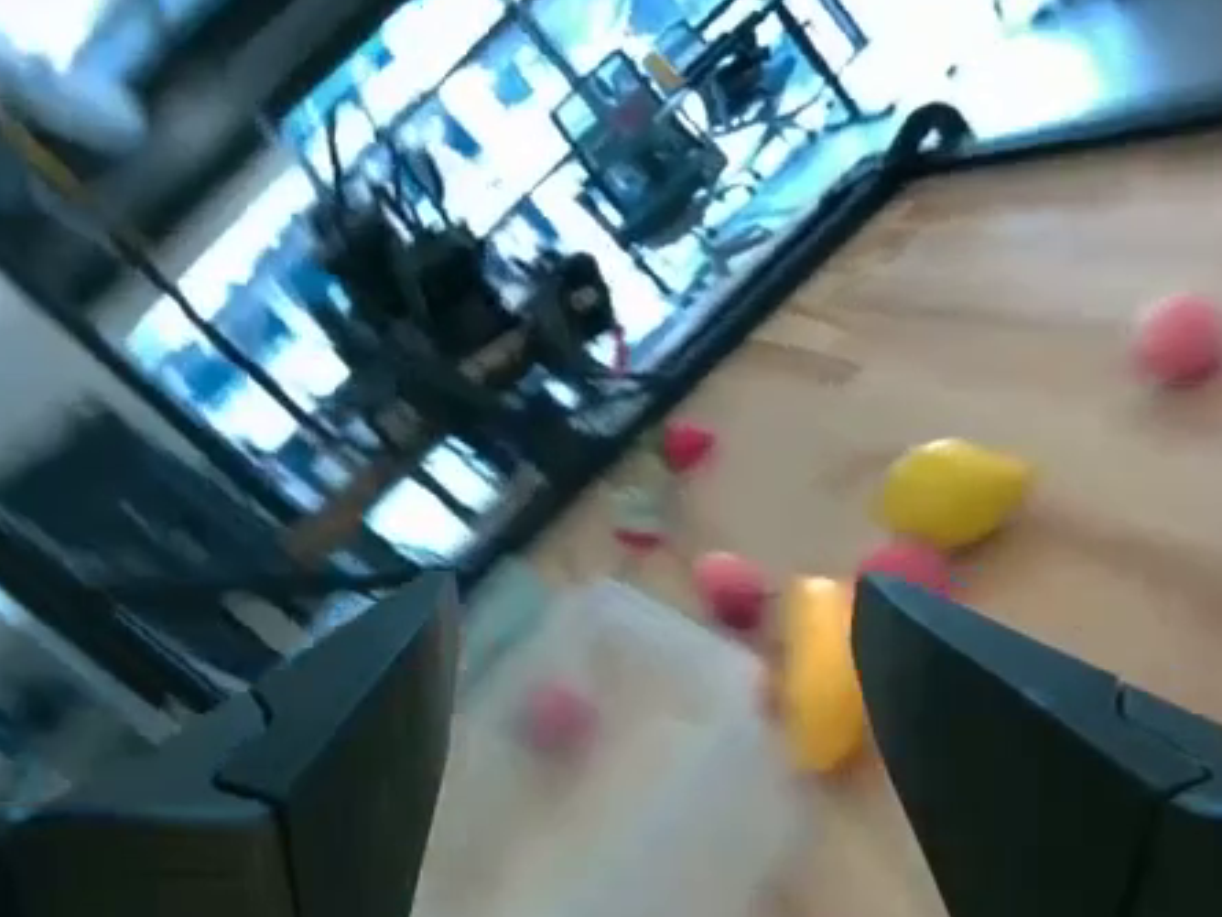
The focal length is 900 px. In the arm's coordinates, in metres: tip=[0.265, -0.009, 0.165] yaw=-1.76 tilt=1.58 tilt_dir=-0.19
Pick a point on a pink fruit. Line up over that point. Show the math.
Pink fruit: at (1182, 328)
Going straight down, the gripper lands: below the image
Gap right in the image ≈ 0.145 m
Gap up in the image ≈ 0.233 m
Image right, in the arm's axes = (cos(yaw), sin(yaw)) = (cos(-1.76), sin(-1.76)) = (-0.188, -0.982)
Image up, in the arm's axes = (-sin(yaw), cos(yaw)) = (0.982, -0.188)
Move = gap right × image right + gap up × image up = 0.145 × (-0.188, -0.982) + 0.233 × (0.982, -0.188) = (0.202, -0.186) m
New position = tip + move = (0.265, -0.009) + (0.202, -0.186) = (0.467, -0.195) m
Distance to move = √(0.202² + (-0.186)²) = 0.275 m
Lined up already (within 0.02 m)? 0.275 ≥ 0.02, so no
